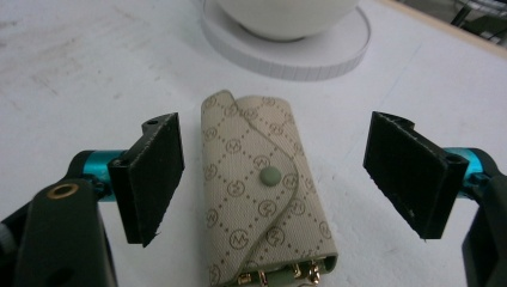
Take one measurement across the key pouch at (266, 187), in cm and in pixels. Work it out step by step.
True size ≈ 5.6 cm
Edges: (204, 191), (314, 185)
Size in pixels = √((314 - 204)² + (191 - 185)²) = 110 px
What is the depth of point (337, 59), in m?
0.220
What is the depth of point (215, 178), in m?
0.129
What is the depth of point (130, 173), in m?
0.070
